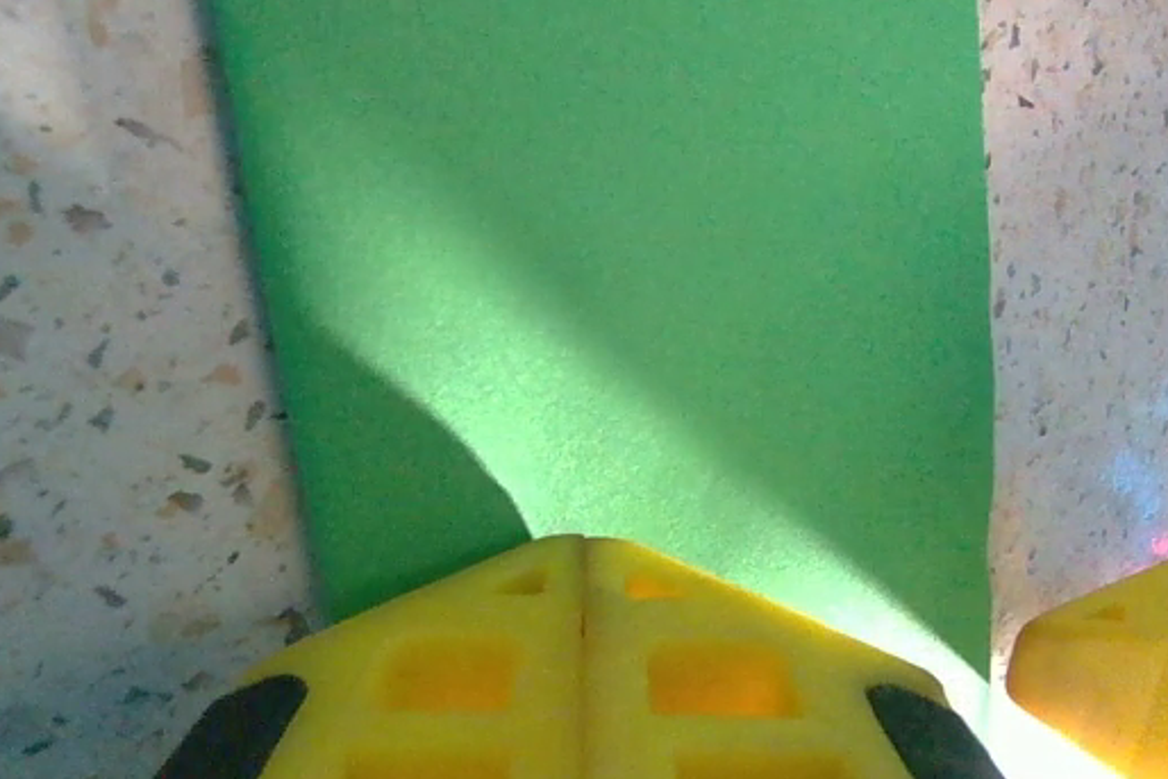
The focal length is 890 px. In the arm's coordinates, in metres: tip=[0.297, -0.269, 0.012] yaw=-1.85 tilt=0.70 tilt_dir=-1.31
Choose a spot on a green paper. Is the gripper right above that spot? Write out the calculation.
Green paper: pixel (594, 5)
Spot straight below the gripper: (573, 583)
Gap right in the picture ≈ 0.002 m
Gap up in the picture ≈ 0.060 m
Picture right, in the arm's axes = (cos(yaw), sin(yaw)) = (cos(-1.85), sin(-1.85)) = (-0.276, -0.961)
Picture up, in the arm's axes = (-sin(yaw), cos(yaw)) = (0.961, -0.276)
Move = gap right * picture right + gap up * picture up = 0.002 * (-0.276, -0.961) + 0.060 * (0.961, -0.276) = (0.057, -0.018) m
New position = tip + move = (0.297, -0.269) + (0.057, -0.018) = (0.354, -0.287) m
Length of the move = sqrt(0.057^2 + (-0.018)^2) = 0.060 m
Lined up (within 0.02 m)? 0.060 >= 0.02, so no
